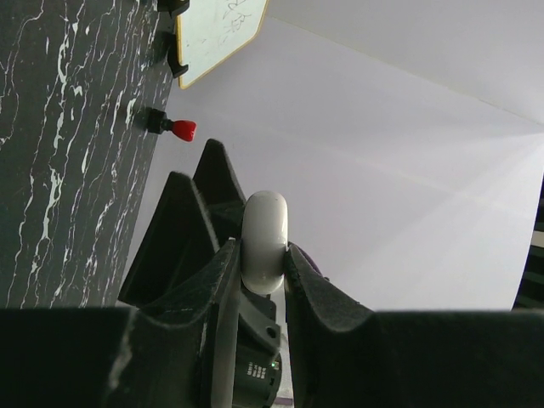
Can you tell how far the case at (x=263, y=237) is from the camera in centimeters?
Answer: It's 13.9 centimetres away.
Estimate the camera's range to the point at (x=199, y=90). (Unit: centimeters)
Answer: That's 70.7 centimetres.
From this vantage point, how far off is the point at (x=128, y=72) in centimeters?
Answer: Depth: 38.9 centimetres.
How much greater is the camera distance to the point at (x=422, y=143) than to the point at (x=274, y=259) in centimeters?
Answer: My estimate is 66.0 centimetres.
